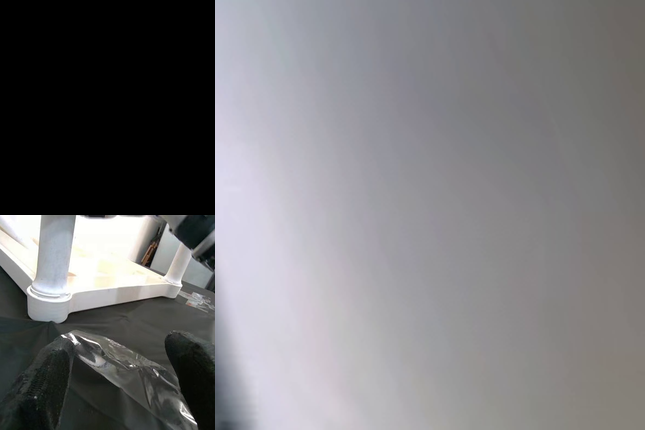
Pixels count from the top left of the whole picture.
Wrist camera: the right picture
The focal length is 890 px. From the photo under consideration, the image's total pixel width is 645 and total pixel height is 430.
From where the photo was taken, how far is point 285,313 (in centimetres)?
5.9

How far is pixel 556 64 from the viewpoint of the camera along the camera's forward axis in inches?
1.69

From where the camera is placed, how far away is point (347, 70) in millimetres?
46

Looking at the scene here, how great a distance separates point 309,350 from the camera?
5.9cm

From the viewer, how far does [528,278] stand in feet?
0.164

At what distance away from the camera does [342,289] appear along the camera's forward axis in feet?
0.180

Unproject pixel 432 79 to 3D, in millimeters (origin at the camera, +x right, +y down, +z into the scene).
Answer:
(0, -7, 45)

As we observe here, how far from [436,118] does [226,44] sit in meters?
0.012

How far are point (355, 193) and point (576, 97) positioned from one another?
0.014 m

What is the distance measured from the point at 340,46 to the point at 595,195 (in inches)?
0.60

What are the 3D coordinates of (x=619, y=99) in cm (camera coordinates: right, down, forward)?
(0.9, -0.6, 4.3)

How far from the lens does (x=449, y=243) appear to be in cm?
5.0

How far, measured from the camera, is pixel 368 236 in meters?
0.051
